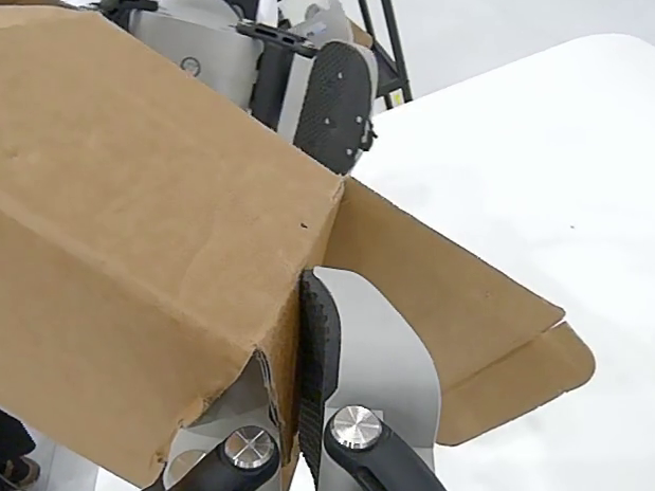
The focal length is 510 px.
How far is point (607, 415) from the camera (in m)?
0.287
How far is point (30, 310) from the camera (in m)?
0.085
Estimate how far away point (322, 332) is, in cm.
10.0
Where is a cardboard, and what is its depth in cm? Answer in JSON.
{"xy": [53, 216], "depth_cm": 8.0}
